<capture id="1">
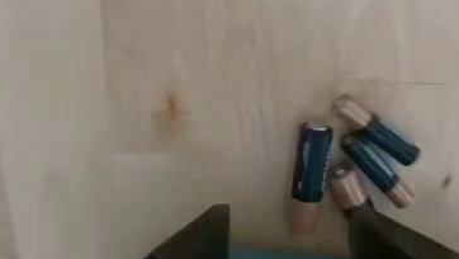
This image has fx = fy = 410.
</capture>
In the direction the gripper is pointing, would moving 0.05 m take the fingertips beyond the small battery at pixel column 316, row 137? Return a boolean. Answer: False
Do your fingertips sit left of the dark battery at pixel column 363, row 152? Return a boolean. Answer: True
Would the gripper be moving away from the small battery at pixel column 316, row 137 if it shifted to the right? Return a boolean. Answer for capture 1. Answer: False
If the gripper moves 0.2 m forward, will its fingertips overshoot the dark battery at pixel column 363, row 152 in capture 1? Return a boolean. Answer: True
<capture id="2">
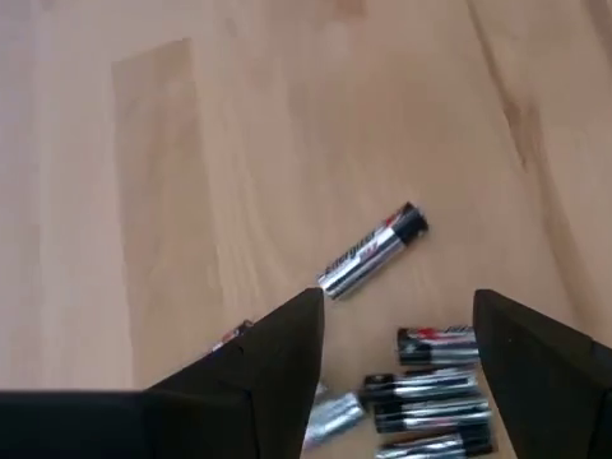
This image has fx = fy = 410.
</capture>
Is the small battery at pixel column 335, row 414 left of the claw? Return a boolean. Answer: True
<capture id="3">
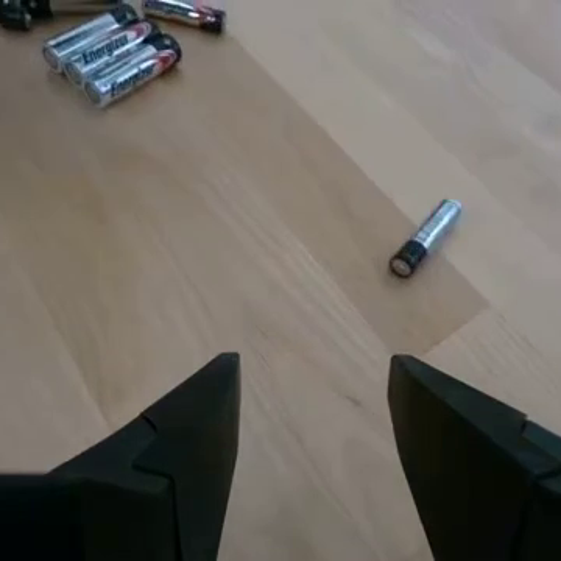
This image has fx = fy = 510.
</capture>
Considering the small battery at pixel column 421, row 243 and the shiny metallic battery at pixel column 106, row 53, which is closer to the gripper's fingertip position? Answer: small battery
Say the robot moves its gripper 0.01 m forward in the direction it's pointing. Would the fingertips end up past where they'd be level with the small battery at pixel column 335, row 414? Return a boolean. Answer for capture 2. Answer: False
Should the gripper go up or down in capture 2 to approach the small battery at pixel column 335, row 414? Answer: down
